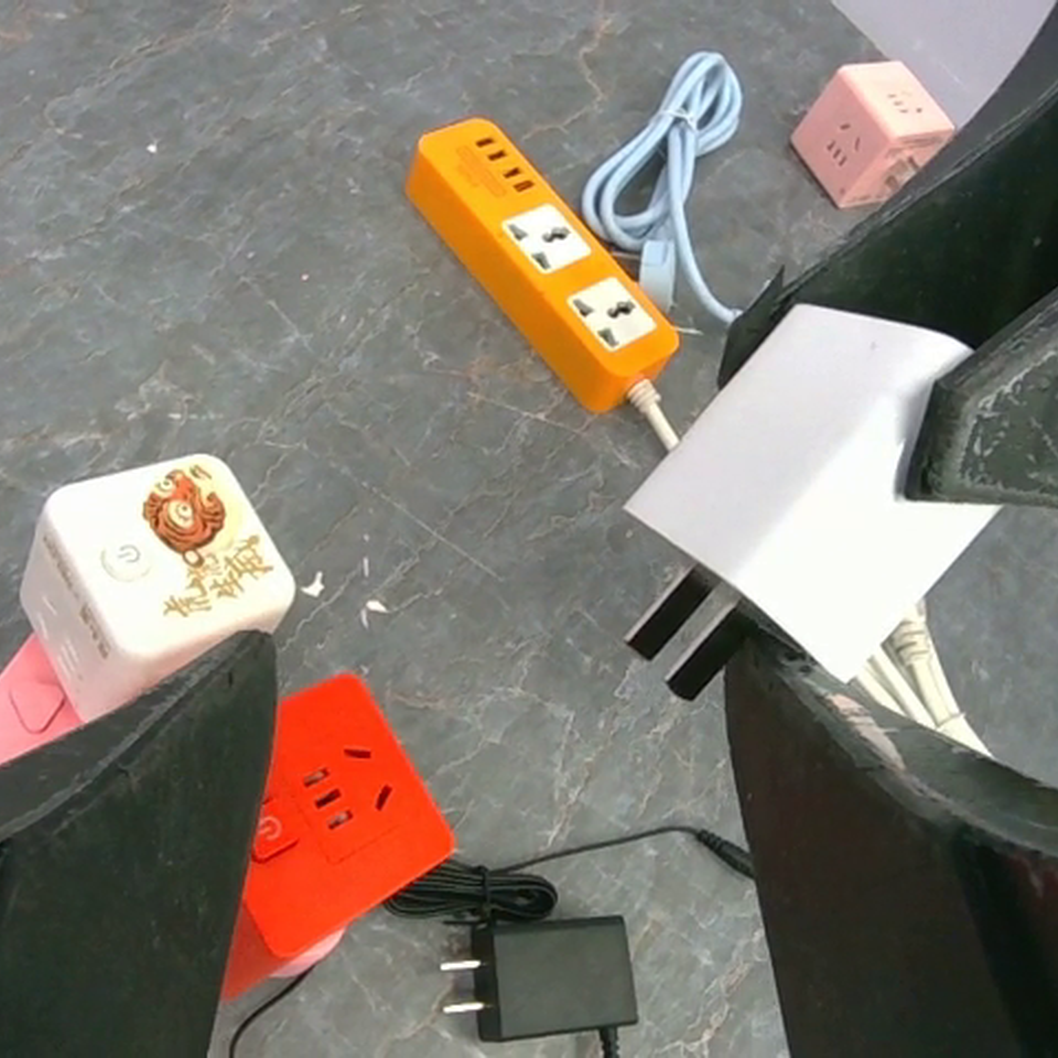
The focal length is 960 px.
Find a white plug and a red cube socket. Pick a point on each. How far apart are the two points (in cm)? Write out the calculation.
White plug: pixel (159, 574), depth ≈ 25.9 cm
Red cube socket: pixel (353, 836), depth ≈ 24.6 cm
Difference across the image ≈ 8.7 cm
Depth difference = 25.9 − 24.6 = 1.3 cm
Straight-line distance = √(difference across the image² + depth difference²) = √(8.7² + 1.3²) = 8.8 cm
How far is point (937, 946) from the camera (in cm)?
7.6
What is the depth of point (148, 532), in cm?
26.4
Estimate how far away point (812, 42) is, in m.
0.68
